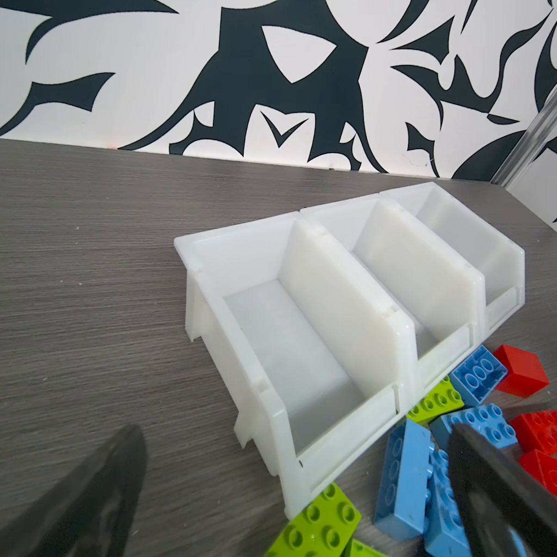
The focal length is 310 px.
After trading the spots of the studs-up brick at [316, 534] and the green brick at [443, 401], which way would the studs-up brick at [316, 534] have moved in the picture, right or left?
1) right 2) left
1)
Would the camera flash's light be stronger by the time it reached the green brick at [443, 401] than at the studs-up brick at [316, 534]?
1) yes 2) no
2)
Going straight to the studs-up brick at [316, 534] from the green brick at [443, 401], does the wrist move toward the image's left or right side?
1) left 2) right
1)
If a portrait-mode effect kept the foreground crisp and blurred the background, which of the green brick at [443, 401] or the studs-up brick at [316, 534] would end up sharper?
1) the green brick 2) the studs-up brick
2)
